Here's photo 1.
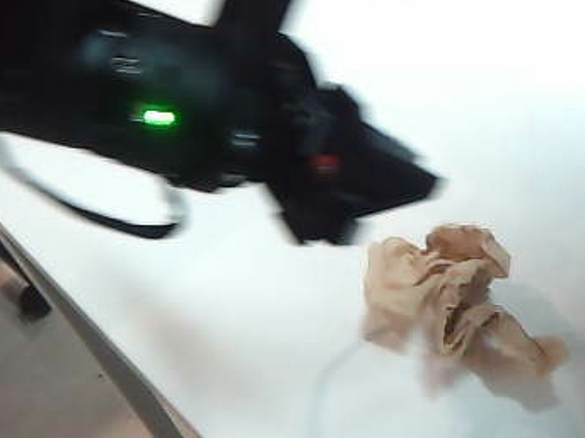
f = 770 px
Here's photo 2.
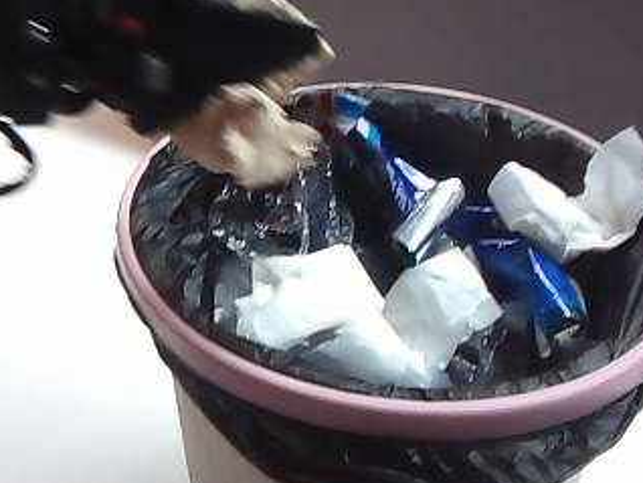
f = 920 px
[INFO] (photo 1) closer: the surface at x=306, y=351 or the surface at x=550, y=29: The surface at x=306, y=351.
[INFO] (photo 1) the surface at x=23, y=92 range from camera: 25.1 centimetres.
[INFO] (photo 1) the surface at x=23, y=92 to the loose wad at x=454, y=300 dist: 23.8 centimetres.
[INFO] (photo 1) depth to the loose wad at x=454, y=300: 39.8 centimetres.
